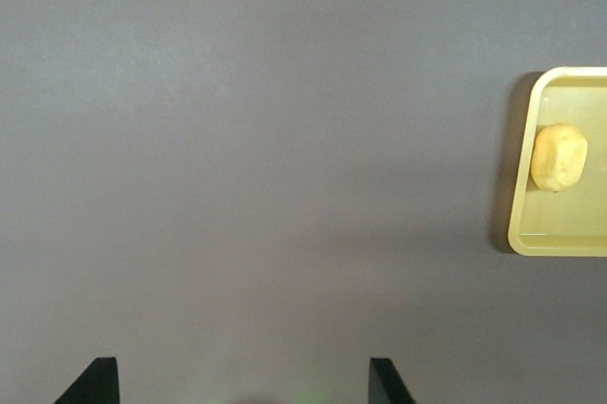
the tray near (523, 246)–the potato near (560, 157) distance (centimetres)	13.3
